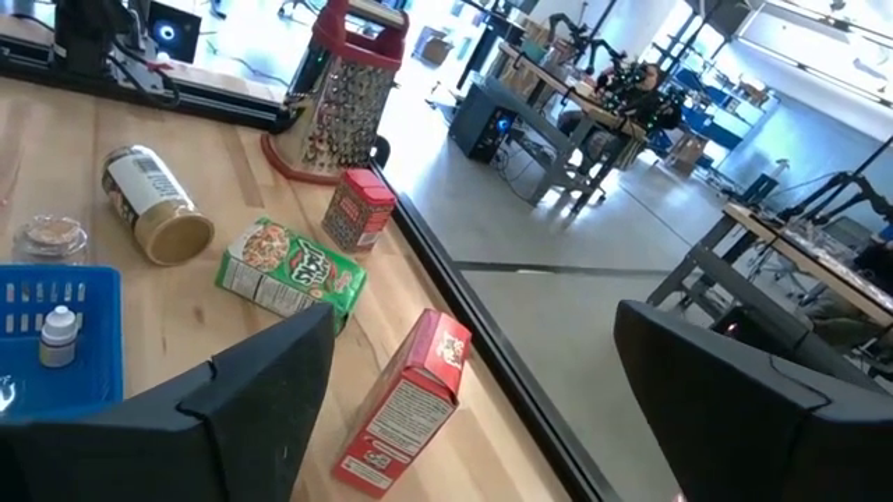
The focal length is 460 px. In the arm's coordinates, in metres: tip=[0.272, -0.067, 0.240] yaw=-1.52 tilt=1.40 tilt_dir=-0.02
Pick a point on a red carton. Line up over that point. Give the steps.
Red carton: pixel (410, 403)
Going straight down, the gripper lands: below the image
Offset right in the image ≈ 0.035 m
Offset up in the image ≈ 0.109 m
Image right, in the arm's axes = (cos(yaw), sin(yaw)) = (cos(-1.52), sin(-1.52)) = (0.051, -0.999)
Image up, in the arm's axes = (-sin(yaw), cos(yaw)) = (0.999, 0.051)
Move = offset right * image right + offset up * image up = 0.035 * (0.051, -0.999) + 0.109 * (0.999, 0.051) = (0.111, -0.029) m
Goal = tip + move = (0.272, -0.067) + (0.111, -0.029) = (0.383, -0.096) m
Length of the move = sqrt(0.111^2 + (-0.029)^2) = 0.115 m
Lined up before moving (within 0.02 m)? 0.115 >= 0.02, so no
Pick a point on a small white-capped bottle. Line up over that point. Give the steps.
Small white-capped bottle: pixel (60, 321)
Going straight down, the gripper lands: below the image
Offset right in the image ≈ -0.186 m
Offset up in the image ≈ 0.135 m
Image right, in the arm's axes = (cos(yaw), sin(yaw)) = (cos(-1.52), sin(-1.52)) = (0.051, -0.999)
Image up, in the arm's axes = (-sin(yaw), cos(yaw)) = (0.999, 0.051)
Move = offset right * image right + offset up * image up = -0.186 * (0.051, -0.999) + 0.135 * (0.999, 0.051) = (0.125, 0.193) m
Goal = tip + move = (0.272, -0.067) + (0.125, 0.193) = (0.397, 0.126) m
Length of the move = sqrt(0.125^2 + 0.193^2) = 0.230 m
Lined up before moving (within 0.02 m)? 0.230 >= 0.02, so no
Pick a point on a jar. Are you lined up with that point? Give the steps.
Jar: pixel (50, 237)
Going straight down, the gripper lands: below the image
Offset right in the image ≈ -0.227 m
Offset up in the image ≈ 0.186 m
Image right, in the arm's axes = (cos(yaw), sin(yaw)) = (cos(-1.52), sin(-1.52)) = (0.051, -0.999)
Image up, in the arm's axes = (-sin(yaw), cos(yaw)) = (0.999, 0.051)
Move = offset right * image right + offset up * image up = -0.227 * (0.051, -0.999) + 0.186 * (0.999, 0.051) = (0.174, 0.236) m
Goal = tip + move = (0.272, -0.067) + (0.174, 0.236) = (0.446, 0.169) m
Length of the move = sqrt(0.174^2 + 0.236^2) = 0.293 m
Lined up (within 0.02 m)? 0.293 >= 0.02, so no
